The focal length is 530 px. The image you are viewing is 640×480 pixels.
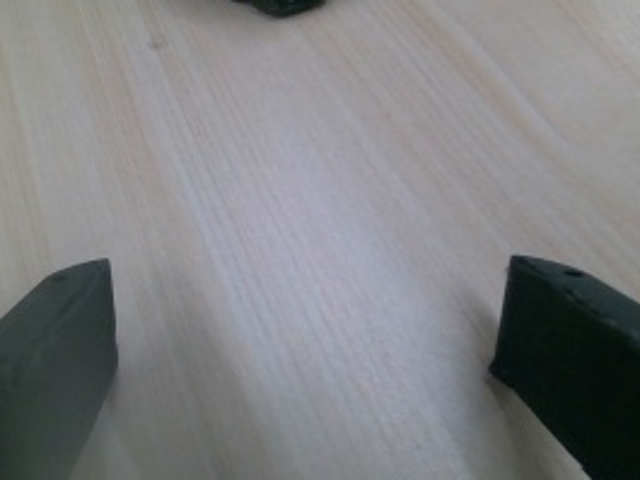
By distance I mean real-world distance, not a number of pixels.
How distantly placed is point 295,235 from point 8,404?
0.239ft

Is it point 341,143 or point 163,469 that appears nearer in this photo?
point 163,469

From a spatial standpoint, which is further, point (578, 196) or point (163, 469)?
point (578, 196)

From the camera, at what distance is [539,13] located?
15.9 cm

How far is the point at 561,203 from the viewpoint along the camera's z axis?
0.126 metres

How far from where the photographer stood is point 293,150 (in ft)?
0.431

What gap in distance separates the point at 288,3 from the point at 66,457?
0.129 m

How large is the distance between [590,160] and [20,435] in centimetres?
13.1

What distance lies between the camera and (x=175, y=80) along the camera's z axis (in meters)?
0.142

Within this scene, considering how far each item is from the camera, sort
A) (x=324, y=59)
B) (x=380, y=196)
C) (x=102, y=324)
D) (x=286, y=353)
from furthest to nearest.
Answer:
(x=324, y=59) → (x=380, y=196) → (x=286, y=353) → (x=102, y=324)

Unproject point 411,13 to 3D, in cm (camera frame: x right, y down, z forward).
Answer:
(2.6, -6.6, 15.8)

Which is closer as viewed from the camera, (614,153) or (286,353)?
(286,353)

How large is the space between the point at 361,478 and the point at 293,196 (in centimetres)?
6.3

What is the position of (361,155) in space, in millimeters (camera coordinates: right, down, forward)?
(10, -21, 131)

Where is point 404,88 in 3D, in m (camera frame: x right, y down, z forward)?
(0.022, -0.040, 0.143)

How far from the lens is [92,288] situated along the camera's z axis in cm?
7.9

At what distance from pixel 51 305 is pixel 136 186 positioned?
0.059 m

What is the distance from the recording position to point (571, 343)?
0.077m

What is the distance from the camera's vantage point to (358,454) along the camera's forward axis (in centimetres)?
9.7

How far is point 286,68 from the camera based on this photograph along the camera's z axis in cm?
14.5

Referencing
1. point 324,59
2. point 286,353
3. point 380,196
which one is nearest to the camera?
point 286,353

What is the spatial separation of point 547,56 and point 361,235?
77 millimetres

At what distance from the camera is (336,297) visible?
0.112 m
